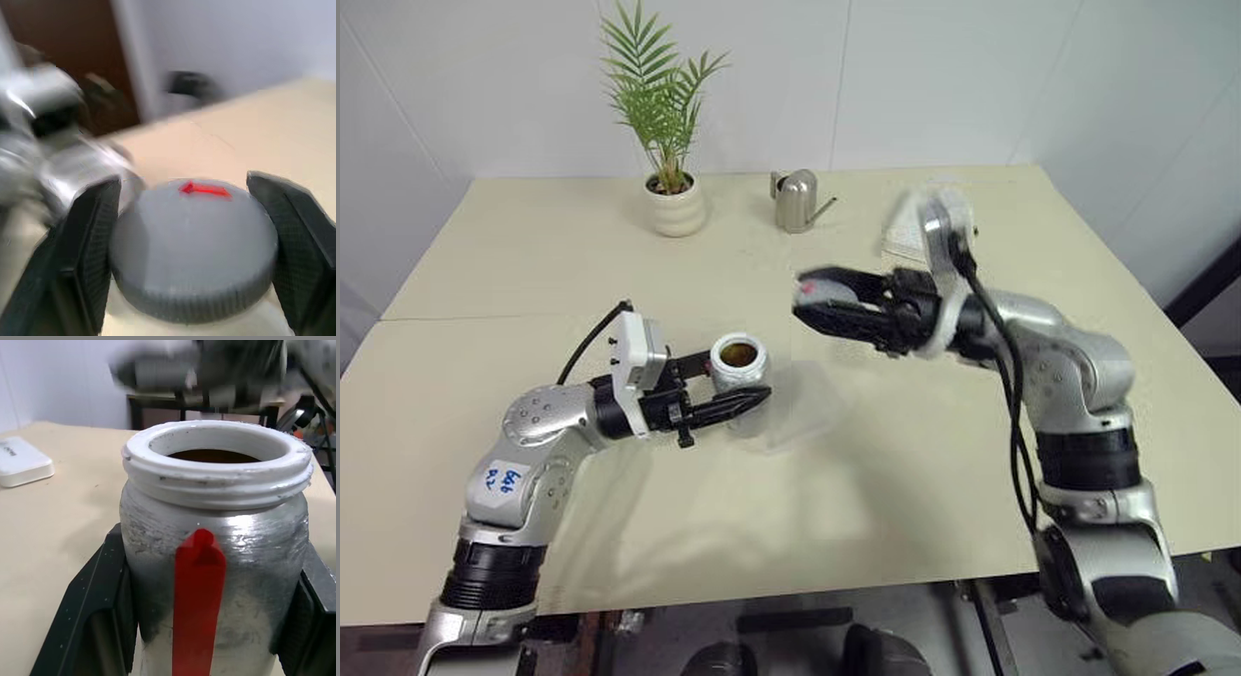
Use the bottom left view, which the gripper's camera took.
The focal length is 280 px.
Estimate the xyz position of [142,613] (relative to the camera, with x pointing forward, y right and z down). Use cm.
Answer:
(7.1, -0.7, 2.7)

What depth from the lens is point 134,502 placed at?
0.061 metres

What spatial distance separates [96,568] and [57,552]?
25.4 centimetres

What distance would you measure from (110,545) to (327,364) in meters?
0.259

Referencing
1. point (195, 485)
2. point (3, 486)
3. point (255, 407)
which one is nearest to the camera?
point (195, 485)

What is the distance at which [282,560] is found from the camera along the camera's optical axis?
56 millimetres

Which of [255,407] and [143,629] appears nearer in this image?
[143,629]

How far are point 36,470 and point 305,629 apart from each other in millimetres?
456

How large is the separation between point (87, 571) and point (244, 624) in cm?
3.8

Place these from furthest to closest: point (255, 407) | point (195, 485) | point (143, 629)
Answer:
point (255, 407) → point (143, 629) → point (195, 485)

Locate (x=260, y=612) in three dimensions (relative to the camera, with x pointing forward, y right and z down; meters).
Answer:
(0.059, 0.020, 0.023)

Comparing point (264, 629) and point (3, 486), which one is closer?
point (264, 629)

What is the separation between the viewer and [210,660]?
0.065 m

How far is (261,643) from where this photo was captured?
0.212 ft

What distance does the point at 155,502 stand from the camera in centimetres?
5.8

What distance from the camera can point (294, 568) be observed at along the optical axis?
5.9 centimetres

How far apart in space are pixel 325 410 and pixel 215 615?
0.946 ft

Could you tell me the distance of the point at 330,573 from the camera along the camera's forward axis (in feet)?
0.210

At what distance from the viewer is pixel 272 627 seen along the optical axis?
0.064 meters

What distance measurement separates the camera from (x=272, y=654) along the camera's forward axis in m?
0.070

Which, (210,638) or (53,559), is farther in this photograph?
(53,559)

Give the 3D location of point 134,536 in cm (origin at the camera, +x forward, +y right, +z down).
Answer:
(6.2, -0.7, 0.6)
